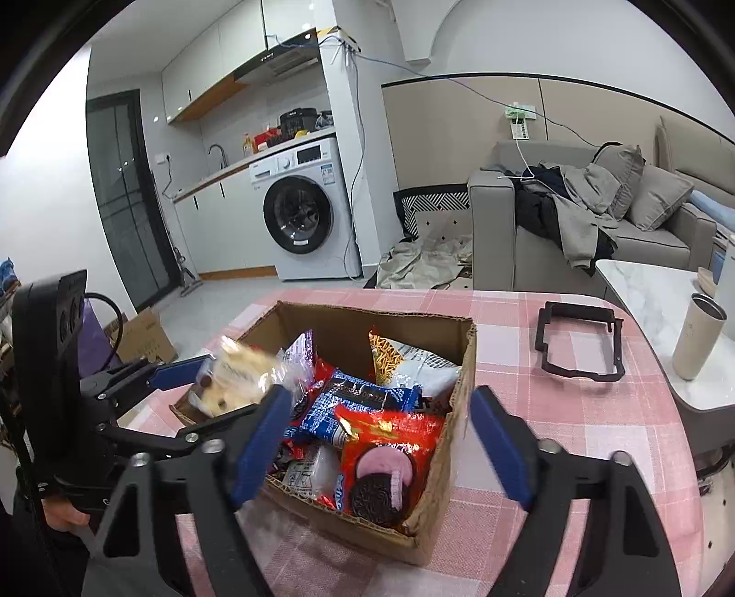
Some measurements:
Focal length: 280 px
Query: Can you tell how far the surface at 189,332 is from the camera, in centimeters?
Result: Around 188.5 cm.
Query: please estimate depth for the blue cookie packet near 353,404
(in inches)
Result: Around 7.9 in.
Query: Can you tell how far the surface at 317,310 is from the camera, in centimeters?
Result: Around 30.5 cm.
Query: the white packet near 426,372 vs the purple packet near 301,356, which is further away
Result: The purple packet.
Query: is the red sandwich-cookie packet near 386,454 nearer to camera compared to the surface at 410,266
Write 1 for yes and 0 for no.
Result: 1
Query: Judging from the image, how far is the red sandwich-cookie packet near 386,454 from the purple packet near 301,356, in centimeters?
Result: Around 13.9 cm.
